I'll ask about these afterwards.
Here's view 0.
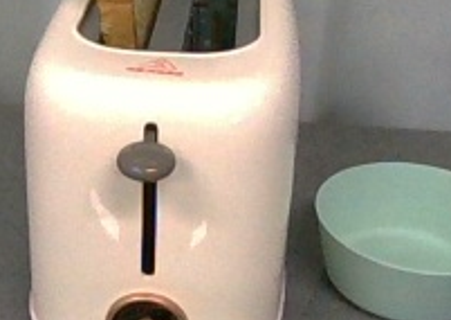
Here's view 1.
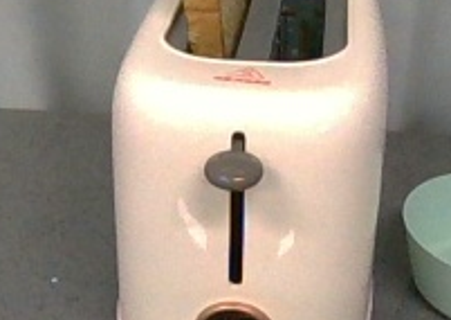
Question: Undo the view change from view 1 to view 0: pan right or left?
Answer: left

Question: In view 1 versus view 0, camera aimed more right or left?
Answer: left

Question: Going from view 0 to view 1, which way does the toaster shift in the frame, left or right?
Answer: right

